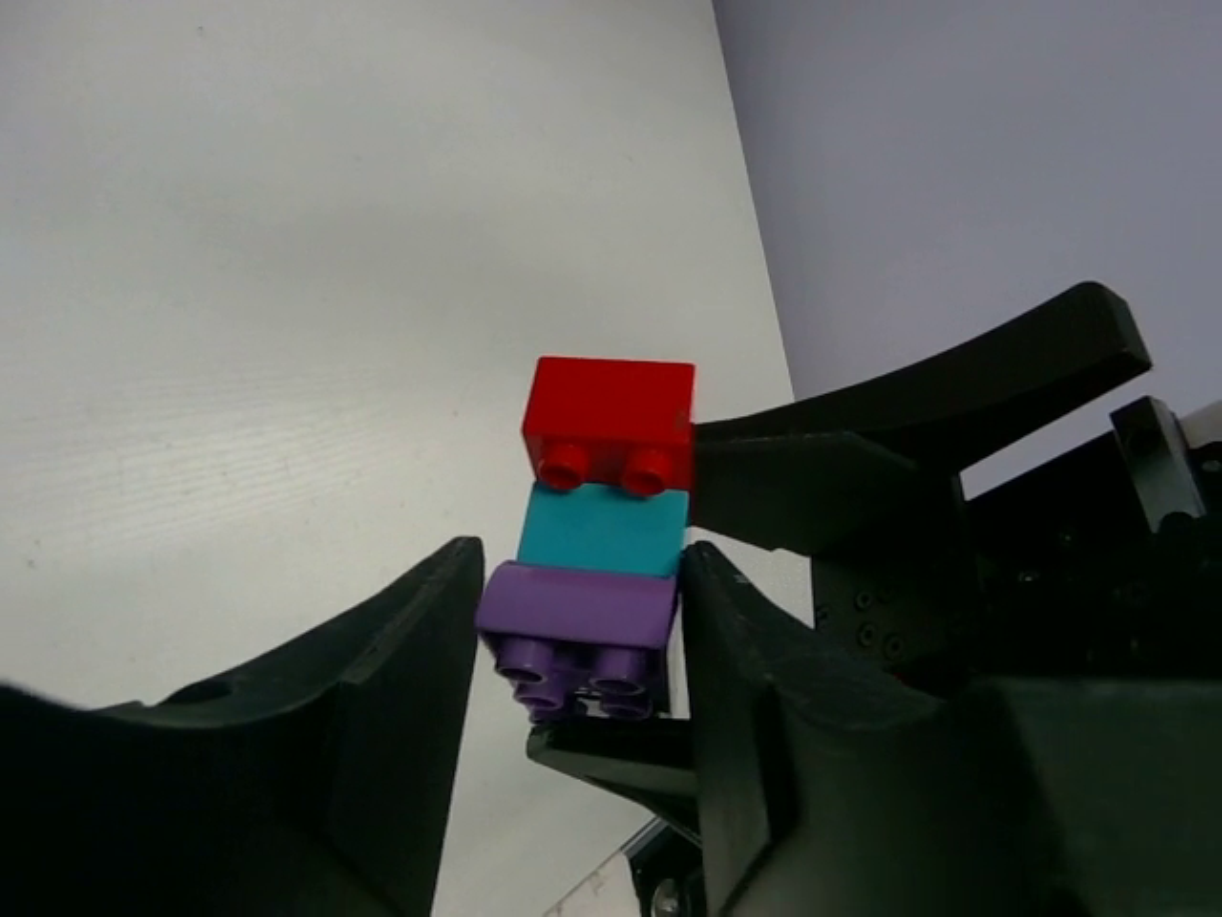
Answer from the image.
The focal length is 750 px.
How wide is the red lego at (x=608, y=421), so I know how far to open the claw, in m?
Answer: 0.031
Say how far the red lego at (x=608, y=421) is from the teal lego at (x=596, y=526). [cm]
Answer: 2.0
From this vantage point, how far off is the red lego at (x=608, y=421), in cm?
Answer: 13.7
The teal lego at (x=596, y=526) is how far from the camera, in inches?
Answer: 5.5
